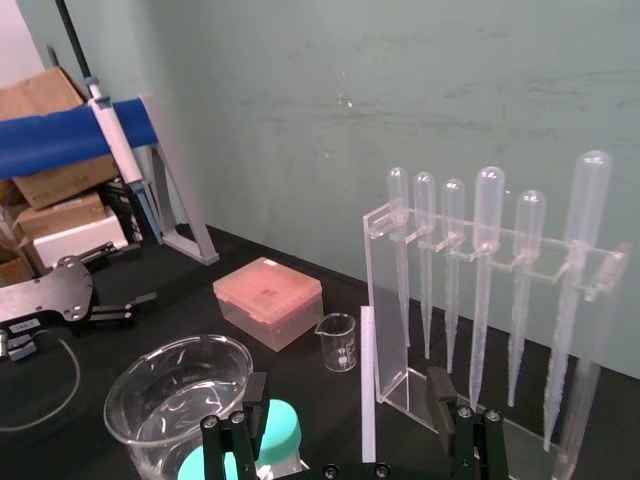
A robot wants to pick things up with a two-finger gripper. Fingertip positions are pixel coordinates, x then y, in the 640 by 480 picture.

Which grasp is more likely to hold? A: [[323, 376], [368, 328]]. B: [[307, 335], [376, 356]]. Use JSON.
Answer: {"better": "A", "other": "blocked"}

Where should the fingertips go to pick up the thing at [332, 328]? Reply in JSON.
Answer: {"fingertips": [[308, 350], [367, 343]]}

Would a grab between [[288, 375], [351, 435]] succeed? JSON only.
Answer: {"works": false, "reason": "misses"}

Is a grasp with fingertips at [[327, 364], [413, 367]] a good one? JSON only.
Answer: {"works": true}

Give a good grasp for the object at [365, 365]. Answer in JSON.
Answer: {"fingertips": [[341, 373], [395, 377]]}

